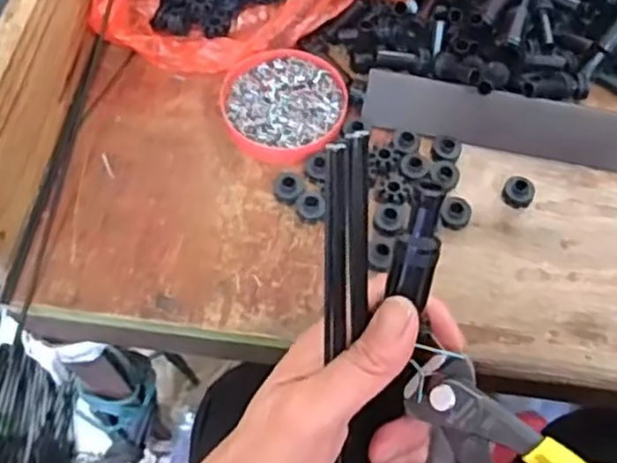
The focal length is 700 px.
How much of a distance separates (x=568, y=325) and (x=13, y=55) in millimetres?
342

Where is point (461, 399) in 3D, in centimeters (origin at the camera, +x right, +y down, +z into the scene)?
(6.1, 6.7, 27.7)

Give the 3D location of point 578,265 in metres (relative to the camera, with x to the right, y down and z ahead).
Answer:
(0.165, 0.021, 0.421)

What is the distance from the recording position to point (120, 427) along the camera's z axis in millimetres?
590

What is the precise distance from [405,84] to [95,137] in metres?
0.203

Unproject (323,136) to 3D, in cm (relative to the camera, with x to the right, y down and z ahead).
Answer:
(0.9, -6.0, 44.6)

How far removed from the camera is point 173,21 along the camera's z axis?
1.616ft

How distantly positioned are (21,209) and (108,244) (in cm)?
5.3

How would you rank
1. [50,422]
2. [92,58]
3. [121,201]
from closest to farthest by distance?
[121,201] < [92,58] < [50,422]

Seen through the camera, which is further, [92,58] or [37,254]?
[92,58]

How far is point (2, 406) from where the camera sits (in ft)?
3.736

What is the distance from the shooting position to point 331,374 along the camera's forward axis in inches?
10.44

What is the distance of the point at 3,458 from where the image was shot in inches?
43.43

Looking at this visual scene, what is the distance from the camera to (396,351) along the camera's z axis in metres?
0.267

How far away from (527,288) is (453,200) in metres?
0.069

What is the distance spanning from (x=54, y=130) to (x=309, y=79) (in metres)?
0.166

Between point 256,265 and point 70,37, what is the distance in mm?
190

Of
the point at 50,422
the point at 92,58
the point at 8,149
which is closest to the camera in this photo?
the point at 8,149

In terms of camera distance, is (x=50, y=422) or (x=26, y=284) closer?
(x=26, y=284)

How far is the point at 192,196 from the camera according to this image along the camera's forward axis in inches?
17.19

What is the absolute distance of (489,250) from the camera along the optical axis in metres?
0.425

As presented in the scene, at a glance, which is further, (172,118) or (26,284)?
(172,118)

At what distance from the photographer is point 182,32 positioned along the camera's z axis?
1.628 ft
